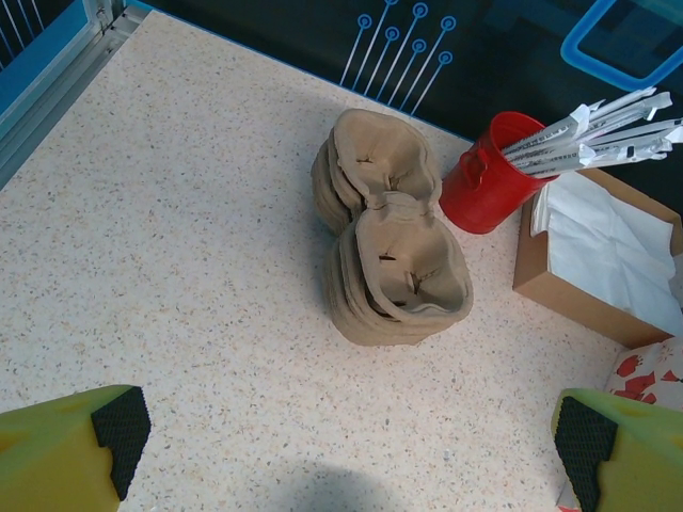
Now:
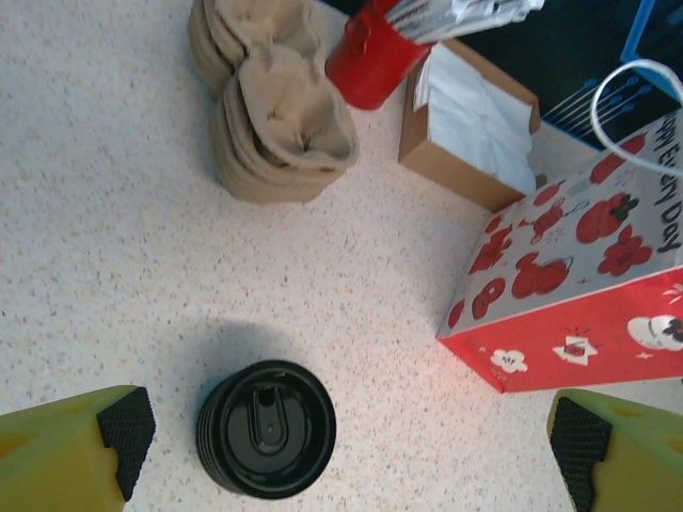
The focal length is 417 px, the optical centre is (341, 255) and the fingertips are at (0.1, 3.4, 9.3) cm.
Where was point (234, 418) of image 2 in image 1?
out of view
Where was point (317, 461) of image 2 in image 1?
out of view
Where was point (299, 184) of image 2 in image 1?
[407, 334]
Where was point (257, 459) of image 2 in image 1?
out of view
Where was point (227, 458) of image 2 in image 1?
out of view
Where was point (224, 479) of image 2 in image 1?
out of view
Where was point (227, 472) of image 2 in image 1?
out of view
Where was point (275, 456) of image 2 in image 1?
out of view
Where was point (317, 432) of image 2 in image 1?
out of view
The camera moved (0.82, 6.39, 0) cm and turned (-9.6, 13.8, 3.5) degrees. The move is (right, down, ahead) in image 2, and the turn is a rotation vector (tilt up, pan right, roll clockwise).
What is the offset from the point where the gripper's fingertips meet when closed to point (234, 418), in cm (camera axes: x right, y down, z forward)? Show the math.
Same point in image 1: out of view, so can't triangulate
Depth ≈ 28.9 cm
Right of the camera = (x - centre x) × depth / focal length = (234 - 341) × 28.9 / 417 = -7.4 cm
Down from the camera = (y - centre y) × depth / focal length = (418 - 255) × 28.9 / 417 = 11.3 cm
From the fingertips = (right, down, depth) - fingertips = (-7.4, 11.3, 28.9) - (0.1, 3.4, 9.3) = (-7.5, 7.9, 19.6) cm
Between the fingers? no
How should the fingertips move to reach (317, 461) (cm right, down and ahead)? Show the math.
Same point in image 1: out of view, so can't triangulate
Depth ≈ 28.8 cm
Right of the camera ≈ -1.7 cm
Down from the camera ≈ 14.4 cm
From the fingertips = (right, down, depth) - fingertips = (-1.7, 14.4, 28.8) - (0.1, 3.4, 9.3) = (-1.8, 11.0, 19.5) cm
Between the fingers? no
